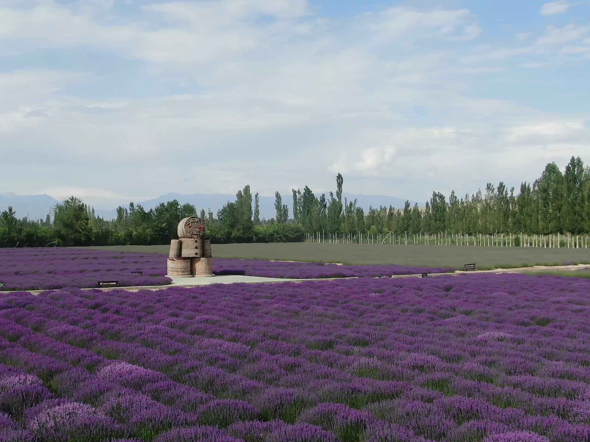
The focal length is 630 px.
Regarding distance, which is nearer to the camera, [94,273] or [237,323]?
[237,323]

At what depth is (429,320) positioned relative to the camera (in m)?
17.1

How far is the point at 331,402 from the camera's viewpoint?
859cm

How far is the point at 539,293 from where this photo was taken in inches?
912

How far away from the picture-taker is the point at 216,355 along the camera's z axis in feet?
37.1

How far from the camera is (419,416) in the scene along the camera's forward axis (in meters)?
7.90

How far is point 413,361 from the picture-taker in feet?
36.3

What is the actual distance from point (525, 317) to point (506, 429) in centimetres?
1044

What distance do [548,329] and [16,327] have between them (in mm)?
12355

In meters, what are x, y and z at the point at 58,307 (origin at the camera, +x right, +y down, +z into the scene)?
(-7.01, 2.58, 18.10)

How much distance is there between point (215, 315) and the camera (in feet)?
55.1

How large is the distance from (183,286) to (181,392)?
17928 millimetres

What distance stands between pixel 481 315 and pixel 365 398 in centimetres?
968

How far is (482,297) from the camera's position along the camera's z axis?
2193 centimetres

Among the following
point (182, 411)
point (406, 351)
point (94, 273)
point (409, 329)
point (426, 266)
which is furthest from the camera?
point (426, 266)

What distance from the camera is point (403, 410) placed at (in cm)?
804

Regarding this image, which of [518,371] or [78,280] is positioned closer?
[518,371]

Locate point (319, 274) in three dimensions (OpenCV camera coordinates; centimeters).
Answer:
(123, 279, 3335)

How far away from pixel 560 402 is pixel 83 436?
6.05 m

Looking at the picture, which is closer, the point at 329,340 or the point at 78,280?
the point at 329,340

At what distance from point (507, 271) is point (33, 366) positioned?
33.8 metres

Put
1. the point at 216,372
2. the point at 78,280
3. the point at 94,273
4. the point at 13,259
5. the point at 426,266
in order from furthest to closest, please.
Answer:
the point at 13,259 → the point at 426,266 → the point at 94,273 → the point at 78,280 → the point at 216,372

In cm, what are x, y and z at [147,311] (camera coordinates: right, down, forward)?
(-421, 258, 1758)
